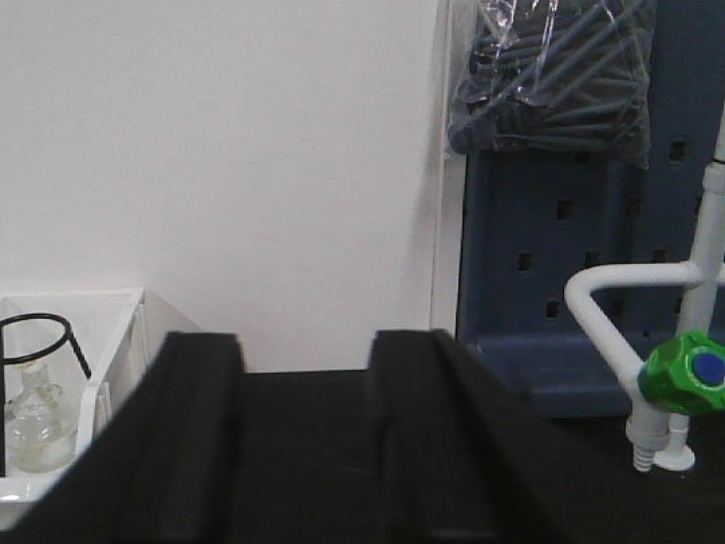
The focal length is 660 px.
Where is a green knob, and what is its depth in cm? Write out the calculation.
Position in the image: (685, 379)
Opposite edges: (684, 334), (684, 413)
Apparent span = 413 − 334 = 79 px
Actual span ≈ 4.4 cm
Distance = focal length × actual span / apparent span = 660 × 4.4 / 79 = 36.8 cm
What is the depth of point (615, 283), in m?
0.54
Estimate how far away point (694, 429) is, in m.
0.64
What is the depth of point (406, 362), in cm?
10.2
